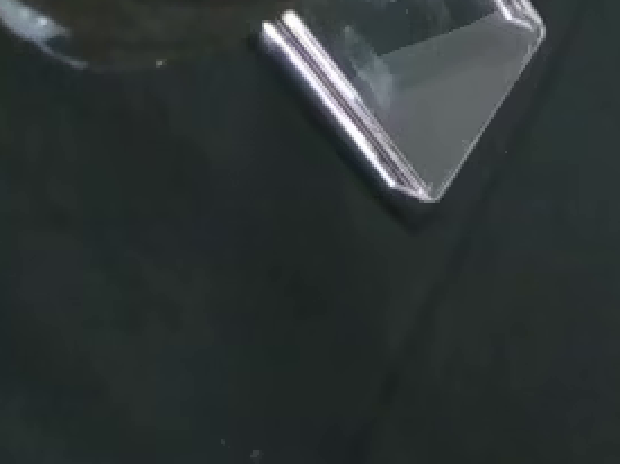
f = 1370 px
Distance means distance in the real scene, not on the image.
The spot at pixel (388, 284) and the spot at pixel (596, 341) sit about 105 millimeters from each other.
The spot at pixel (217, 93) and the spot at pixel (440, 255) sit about 99 millimeters from each other.
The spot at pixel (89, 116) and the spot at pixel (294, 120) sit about 72 millimeters from each other.
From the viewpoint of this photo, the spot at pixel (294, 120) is 425 millimeters away.
